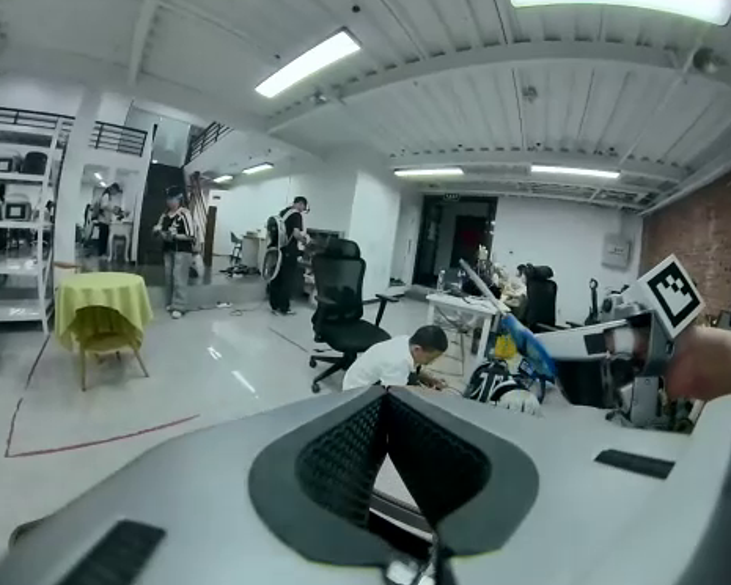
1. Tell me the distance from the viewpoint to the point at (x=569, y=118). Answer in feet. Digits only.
5.3
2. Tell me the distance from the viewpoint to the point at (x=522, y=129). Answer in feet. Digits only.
7.1
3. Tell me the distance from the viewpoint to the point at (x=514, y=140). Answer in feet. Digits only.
8.1
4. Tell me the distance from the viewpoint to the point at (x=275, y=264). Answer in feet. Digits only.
10.2
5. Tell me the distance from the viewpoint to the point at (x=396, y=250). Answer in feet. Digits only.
16.3
